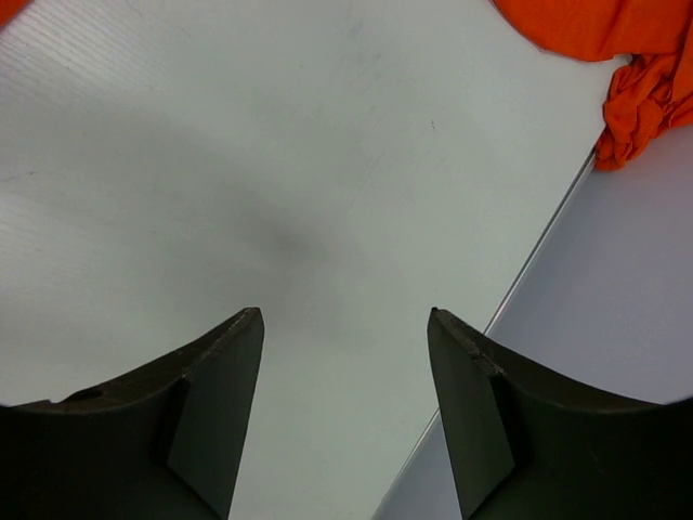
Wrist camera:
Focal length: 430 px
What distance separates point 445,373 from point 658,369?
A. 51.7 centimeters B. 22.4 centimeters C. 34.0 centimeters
C. 34.0 centimeters

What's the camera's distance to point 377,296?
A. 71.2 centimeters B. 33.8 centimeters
B. 33.8 centimeters

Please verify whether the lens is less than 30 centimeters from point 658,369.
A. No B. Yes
A. No

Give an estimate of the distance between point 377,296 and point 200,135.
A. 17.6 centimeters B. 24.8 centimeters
A. 17.6 centimeters

